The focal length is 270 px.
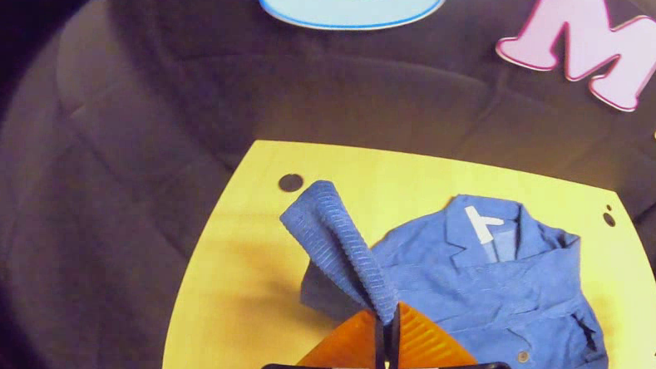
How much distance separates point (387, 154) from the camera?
0.59 metres

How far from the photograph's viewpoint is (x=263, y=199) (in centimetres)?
52.7

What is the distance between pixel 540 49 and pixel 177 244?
1.01 metres

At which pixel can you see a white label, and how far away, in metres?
(482, 224), 0.428 metres

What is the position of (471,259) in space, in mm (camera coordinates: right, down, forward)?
(236, 141, 379)

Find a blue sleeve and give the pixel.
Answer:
[339,240]

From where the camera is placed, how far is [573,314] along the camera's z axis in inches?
10.23

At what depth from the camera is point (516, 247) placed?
38.1cm

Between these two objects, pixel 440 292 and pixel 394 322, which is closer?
pixel 394 322

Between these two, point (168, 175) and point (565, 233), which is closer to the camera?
point (565, 233)

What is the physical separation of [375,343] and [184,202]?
0.72 m

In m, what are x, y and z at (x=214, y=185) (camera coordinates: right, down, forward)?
(-0.335, -0.004, 0.730)

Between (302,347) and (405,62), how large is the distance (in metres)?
0.53

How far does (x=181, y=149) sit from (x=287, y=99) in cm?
31.7

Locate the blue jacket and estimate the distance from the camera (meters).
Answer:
(510,291), 0.321 meters

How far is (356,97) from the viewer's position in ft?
1.51

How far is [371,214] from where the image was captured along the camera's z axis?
485 mm

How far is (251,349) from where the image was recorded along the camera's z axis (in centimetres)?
32.3

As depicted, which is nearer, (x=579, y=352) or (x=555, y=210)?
(x=579, y=352)

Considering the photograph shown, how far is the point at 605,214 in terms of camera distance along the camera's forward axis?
1.398ft

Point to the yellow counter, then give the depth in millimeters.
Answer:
(227, 298), 385 millimeters
